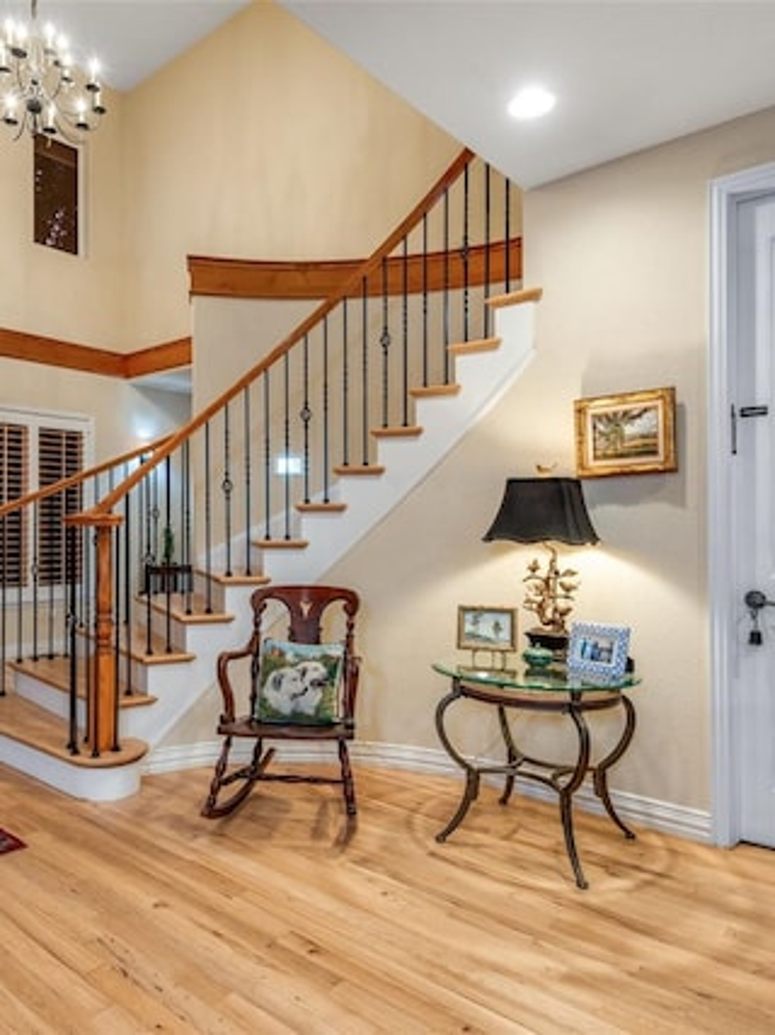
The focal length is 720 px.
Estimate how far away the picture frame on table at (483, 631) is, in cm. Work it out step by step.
Edges: (457, 628), (517, 628)
True span ≈ 27.2 cm
Span in pixels = 517 - 457 = 60 px
Depth = focal length × true span / span in pixels = 720 × 27.2 / 60 = 326.4 cm
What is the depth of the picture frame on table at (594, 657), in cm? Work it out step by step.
Edges: (566, 661), (630, 660)
True span ≈ 24.6 cm
Span in pixels = √((630 - 566)² + (661 - 660)²) = 64 px
Depth = focal length × true span / span in pixels = 720 × 24.6 / 64 = 276.8 cm
